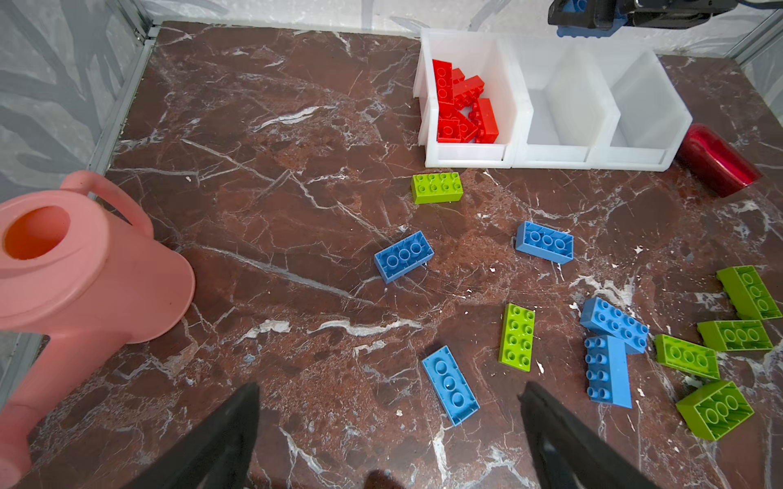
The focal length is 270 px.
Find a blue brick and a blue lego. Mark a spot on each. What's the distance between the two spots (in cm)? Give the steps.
Blue brick: at (458, 399), depth ≈ 28.3 cm
Blue lego: at (542, 241), depth ≈ 34.5 cm
Gap across the image ≈ 19.5 cm
Depth gap = 34.5 − 28.3 = 6.2 cm
Total distance = √(gap across the image² + depth gap²) = √(19.5² + 6.2²) = 20.5 cm
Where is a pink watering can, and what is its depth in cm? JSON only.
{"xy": [96, 287], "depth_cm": 19.4}
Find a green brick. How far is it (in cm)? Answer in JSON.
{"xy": [716, 408], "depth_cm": 29.1}
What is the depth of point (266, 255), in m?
0.325
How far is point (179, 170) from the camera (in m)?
0.354
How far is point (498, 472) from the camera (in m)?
0.270
